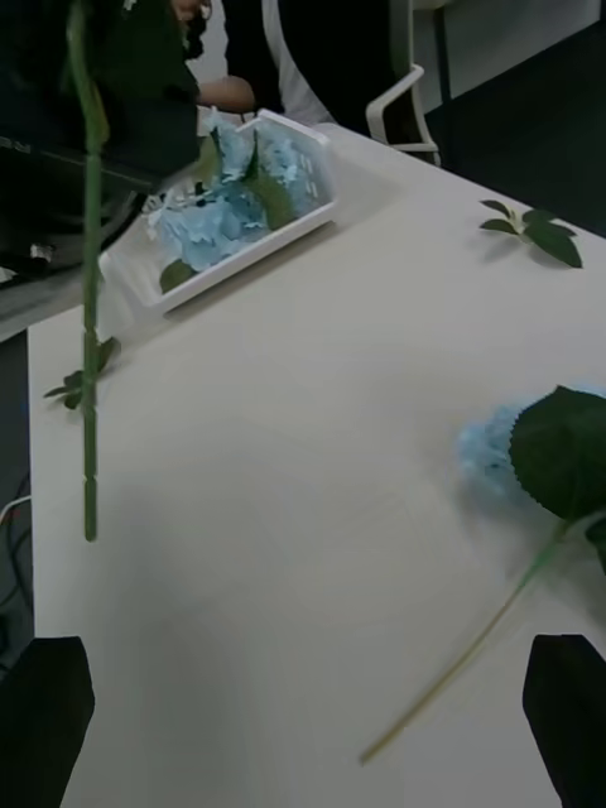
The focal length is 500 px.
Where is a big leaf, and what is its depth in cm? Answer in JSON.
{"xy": [561, 450], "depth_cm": 32.8}
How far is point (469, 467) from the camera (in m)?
0.43
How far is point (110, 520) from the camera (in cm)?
52.5
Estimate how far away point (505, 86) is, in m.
2.62
